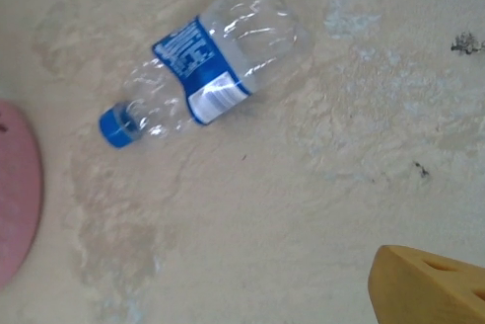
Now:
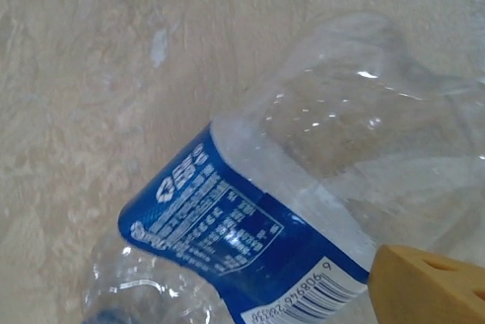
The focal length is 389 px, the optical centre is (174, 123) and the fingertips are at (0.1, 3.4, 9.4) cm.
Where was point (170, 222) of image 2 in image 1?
[172, 44]
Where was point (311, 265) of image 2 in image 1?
[220, 73]
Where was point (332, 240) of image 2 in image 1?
[230, 64]
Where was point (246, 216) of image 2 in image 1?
[201, 46]
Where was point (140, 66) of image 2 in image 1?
out of view
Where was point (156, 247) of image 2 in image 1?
[163, 57]
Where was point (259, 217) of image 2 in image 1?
[206, 47]
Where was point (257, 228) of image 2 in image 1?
[204, 52]
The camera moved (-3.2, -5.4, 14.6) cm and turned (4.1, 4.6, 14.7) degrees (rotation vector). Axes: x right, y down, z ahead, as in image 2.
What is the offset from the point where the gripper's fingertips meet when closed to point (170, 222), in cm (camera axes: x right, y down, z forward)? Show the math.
Match in image 1: (172, 44)
Lens distortion: small
Corrected for the turn = (172, 44) rotated by (-4.1, -4.6, -14.7) degrees = (125, 79)
Disparity in y = 79 - 222 = -143 px
Pixels from centre = 79 - 123 = -44 px
Depth = (focal length · move down - pixels from centre · move ahead) / disparity = (389 · (-5.4) - (-44) · 14.6) / (-143) = (-2100.6 - (-642.4)) / (-143) = -1458.2 / (-143) = 10.2 cm
Right of the camera = (x - centre x) · depth / focal length = (170 - 174) · 10.2 / 389 = -0.1 cm
Down from the camera = (y - centre y) · depth / focal length = (222 - 123) · 10.2 / 389 = 2.6 cm
From the fingertips = (right, down, depth) - fingertips = (-0.1, 2.6, 10.2) - (0.1, 3.4, 9.4) = (-0.2, -0.8, 0.8) cm
Would closing now pinch that exact spot? maybe
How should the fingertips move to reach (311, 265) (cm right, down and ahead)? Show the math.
Match in image 1: (220, 73)
Lens distortion: small
Corrected for the turn = (220, 73) rotated by (-4.1, -4.6, -14.7) degrees = (178, 95)
Disparity in y = 95 - 265 = -170 px
Pixels from centre = 95 - 123 = -28 px
Depth = (focal length · move down - pixels from centre · move ahead) / disparity = (389 · (-5.4) - (-28) · 14.6) / (-170) = (-2100.6 - (-408.8)) / (-170) = -1691.8 / (-170) = 10.0 cm
Right of the camera = (x - centre x) · depth / focal length = (311 - 174) · 10.0 / 389 = 3.5 cm
Down from the camera = (y - centre y) · depth / focal length = (265 - 123) · 10.0 / 389 = 3.7 cm
From the fingertips = (right, down, depth) - fingertips = (3.5, 3.7, 10.0) - (0.1, 3.4, 9.4) = (3.4, 0.3, 0.6) cm
Would closing now pinch that exact spot? maybe
